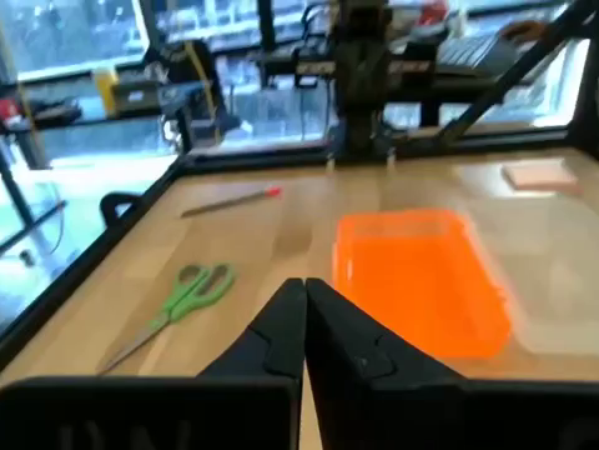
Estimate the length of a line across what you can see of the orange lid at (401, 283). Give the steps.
True size ≈ 15.5 cm
Opposite edges: (333, 283), (493, 283)
Apparent size = 493 − 333 = 160 px
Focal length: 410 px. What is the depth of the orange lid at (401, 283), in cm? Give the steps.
Distance = focal length × true size / apparent size = 410 × 15.5 / 160 = 39.7 cm
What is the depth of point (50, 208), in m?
3.243
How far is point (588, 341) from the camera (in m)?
0.326
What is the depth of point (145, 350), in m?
0.393
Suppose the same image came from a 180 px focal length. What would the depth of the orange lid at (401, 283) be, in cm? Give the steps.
Distance = focal length × true size / apparent size = 180 × 15.5 / 160 = 17.4 cm
